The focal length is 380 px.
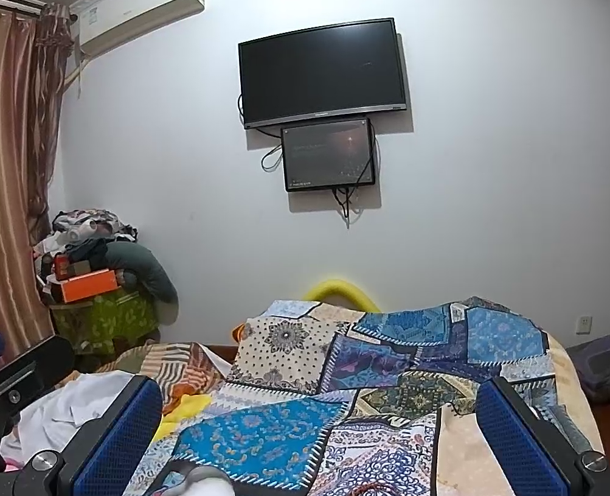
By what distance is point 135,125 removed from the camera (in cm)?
189.5

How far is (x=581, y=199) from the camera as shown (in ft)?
4.54

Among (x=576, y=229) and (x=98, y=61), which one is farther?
(x=98, y=61)

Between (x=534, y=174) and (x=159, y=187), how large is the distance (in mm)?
1865

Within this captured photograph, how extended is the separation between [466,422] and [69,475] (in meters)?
0.53

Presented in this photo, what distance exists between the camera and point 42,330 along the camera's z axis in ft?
5.21

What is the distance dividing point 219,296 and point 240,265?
0.22m

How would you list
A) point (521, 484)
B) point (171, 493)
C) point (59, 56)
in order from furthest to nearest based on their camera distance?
1. point (59, 56)
2. point (171, 493)
3. point (521, 484)

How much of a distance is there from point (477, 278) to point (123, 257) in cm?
168.2

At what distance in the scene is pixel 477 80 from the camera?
4.711ft

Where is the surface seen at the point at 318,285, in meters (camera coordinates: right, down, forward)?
(0.065, 0.177, 1.763)

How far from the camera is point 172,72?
1796 mm

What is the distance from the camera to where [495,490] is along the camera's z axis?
0.32 meters

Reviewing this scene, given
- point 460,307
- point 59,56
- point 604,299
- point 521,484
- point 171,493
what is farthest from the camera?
point 59,56

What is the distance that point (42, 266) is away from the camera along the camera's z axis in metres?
1.64

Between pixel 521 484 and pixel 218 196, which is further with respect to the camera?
pixel 218 196

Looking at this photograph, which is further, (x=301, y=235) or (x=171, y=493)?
(x=301, y=235)

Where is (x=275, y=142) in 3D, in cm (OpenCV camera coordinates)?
(-13.7, -49.7, 171.5)

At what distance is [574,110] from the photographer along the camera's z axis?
1.33 meters

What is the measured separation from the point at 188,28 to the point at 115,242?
1210 millimetres

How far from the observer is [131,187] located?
1953 millimetres

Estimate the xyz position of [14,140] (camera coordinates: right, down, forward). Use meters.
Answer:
(-1.668, -0.658, 1.627)

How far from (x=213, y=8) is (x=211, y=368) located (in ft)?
5.81
